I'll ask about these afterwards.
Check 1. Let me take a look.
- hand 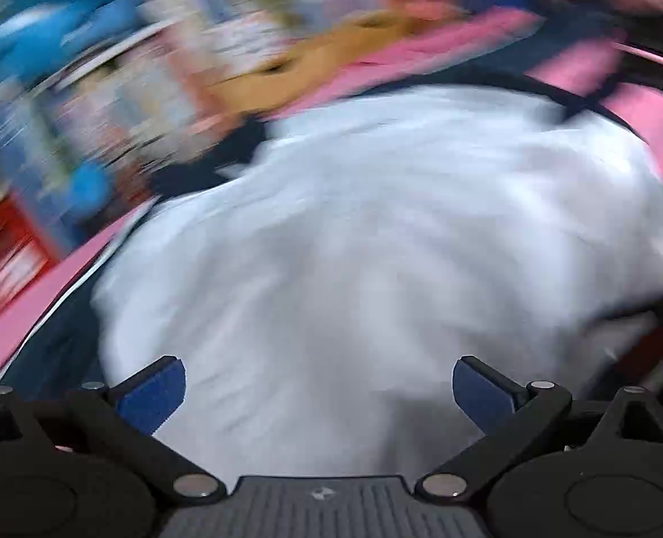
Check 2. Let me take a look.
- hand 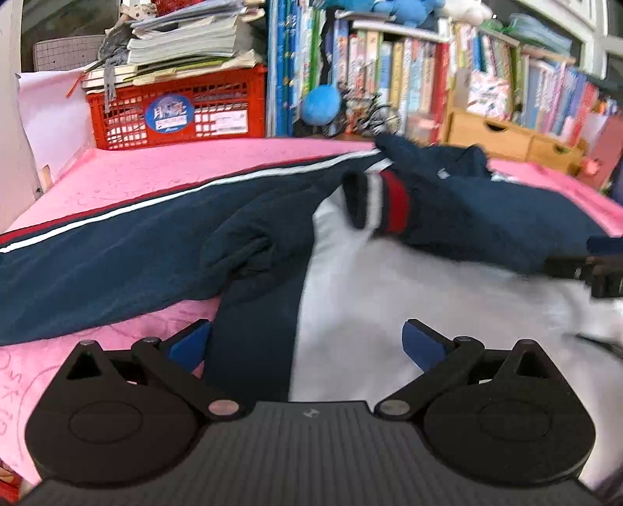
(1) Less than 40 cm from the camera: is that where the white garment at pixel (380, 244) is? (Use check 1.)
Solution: yes
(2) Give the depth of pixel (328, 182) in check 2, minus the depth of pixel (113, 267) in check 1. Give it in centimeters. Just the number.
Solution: -7.0
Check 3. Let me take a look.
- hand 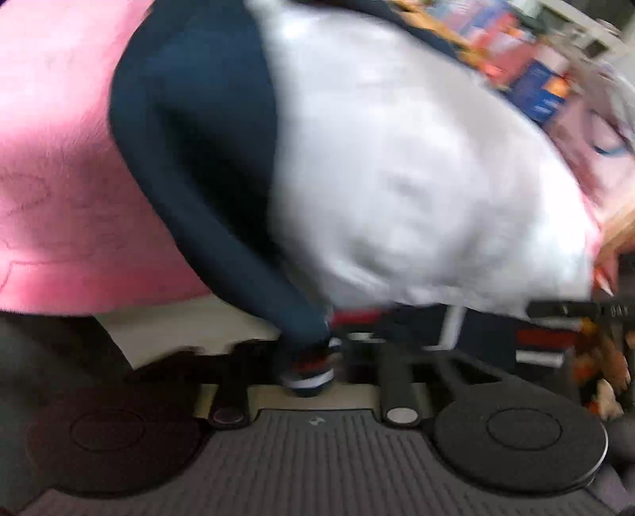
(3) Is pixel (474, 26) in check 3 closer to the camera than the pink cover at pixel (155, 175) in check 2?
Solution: no
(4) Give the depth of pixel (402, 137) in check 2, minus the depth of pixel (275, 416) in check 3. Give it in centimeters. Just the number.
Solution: 30.3
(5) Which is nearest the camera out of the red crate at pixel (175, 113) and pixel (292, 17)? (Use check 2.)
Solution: pixel (292, 17)
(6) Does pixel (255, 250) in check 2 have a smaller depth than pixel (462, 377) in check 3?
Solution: no
